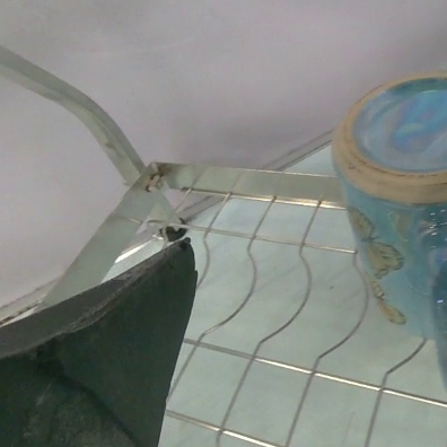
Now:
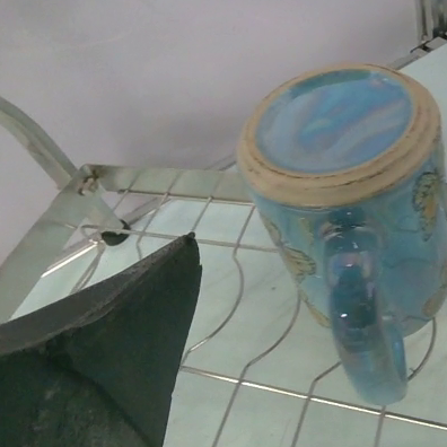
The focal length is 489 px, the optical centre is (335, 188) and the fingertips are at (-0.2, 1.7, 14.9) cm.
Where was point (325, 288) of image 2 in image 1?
[417, 281]
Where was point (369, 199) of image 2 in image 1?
out of view
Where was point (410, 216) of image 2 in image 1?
out of view
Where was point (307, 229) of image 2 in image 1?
[404, 225]
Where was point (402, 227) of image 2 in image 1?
out of view
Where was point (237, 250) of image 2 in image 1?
[302, 248]
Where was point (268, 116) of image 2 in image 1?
[361, 119]
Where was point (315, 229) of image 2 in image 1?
[412, 225]
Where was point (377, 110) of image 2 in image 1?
out of view
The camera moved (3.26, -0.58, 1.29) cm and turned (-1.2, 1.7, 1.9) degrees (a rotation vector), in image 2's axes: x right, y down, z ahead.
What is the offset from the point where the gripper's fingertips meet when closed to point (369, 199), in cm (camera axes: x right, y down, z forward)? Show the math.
Match in image 1: out of view, so can't triangulate
Estimated depth ≈ 17.2 cm
Right of the camera = (x - centre x) * depth / focal length = (369 - 335) * 17.2 / 489 = 1.2 cm
Down from the camera = (y - centre y) * depth / focal length = (199 - 188) * 17.2 / 489 = 0.4 cm
Offset = (right, down, depth) - fingertips = (1.2, 0.4, 17.2) - (-0.2, 1.7, 14.9) = (1.4, -1.3, 2.3) cm
Between the fingers? no
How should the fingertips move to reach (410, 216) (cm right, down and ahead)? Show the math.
Match in image 1: out of view, so can't triangulate
Estimated depth ≈ 18.9 cm
Right of the camera = (x - centre x) * depth / focal length = (410 - 335) * 18.9 / 489 = 2.9 cm
Down from the camera = (y - centre y) * depth / focal length = (216 - 188) * 18.9 / 489 = 1.1 cm
Offset = (right, down, depth) - fingertips = (2.9, 1.1, 18.9) - (-0.2, 1.7, 14.9) = (3.1, -0.6, 4.0) cm
Between the fingers? no
